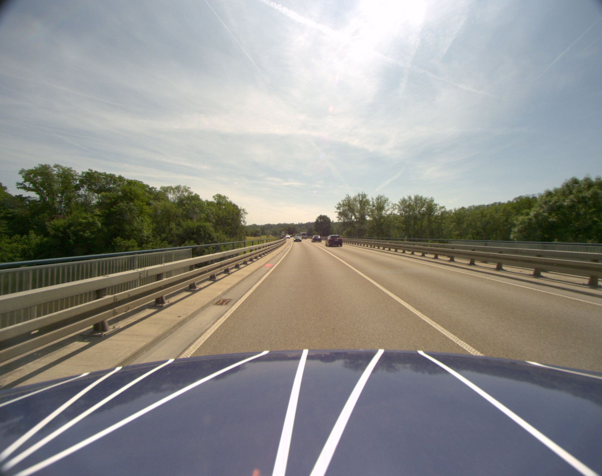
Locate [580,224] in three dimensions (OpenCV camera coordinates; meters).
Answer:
(26.99, -1.32, 20.84)

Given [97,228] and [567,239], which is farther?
[97,228]

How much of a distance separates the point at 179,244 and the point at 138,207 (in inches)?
443

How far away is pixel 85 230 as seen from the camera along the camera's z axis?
4547 centimetres

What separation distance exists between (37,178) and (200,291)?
97.6 meters

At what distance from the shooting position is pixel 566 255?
6806 millimetres

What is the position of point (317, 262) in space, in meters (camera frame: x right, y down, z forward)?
(1.01, 1.45, 13.07)

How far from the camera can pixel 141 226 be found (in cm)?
4887

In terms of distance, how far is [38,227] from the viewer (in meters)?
56.7

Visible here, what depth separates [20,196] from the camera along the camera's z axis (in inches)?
2588

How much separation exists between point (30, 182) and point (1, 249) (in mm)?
34201

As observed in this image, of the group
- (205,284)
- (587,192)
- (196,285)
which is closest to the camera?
(196,285)

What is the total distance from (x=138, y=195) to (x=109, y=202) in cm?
547

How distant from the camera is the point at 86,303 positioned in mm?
3110

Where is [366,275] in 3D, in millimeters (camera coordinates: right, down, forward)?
(2587, 1471, 8717)

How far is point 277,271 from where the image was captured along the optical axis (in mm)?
10468

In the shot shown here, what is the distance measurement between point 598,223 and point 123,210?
70.5 m

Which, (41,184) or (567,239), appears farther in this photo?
(41,184)

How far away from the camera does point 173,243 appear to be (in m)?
49.4

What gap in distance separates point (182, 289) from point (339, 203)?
76833mm

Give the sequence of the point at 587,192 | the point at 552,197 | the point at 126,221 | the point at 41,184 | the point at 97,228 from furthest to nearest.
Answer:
the point at 41,184, the point at 126,221, the point at 97,228, the point at 552,197, the point at 587,192

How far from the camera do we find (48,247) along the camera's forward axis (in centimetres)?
4955

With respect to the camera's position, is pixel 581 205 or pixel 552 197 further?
pixel 552 197
